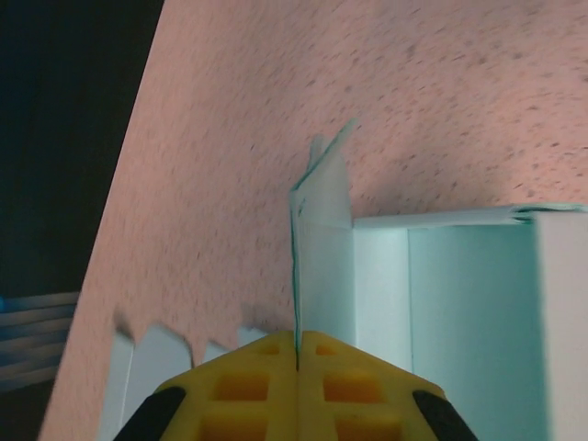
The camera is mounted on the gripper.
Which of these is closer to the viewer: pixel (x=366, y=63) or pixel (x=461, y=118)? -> Pixel (x=461, y=118).
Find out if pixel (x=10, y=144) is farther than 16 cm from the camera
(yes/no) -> Yes.
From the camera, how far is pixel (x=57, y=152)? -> ~35.6 cm.
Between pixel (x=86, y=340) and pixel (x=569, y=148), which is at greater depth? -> Pixel (x=86, y=340).
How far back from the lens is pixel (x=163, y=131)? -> ~36.3 cm.
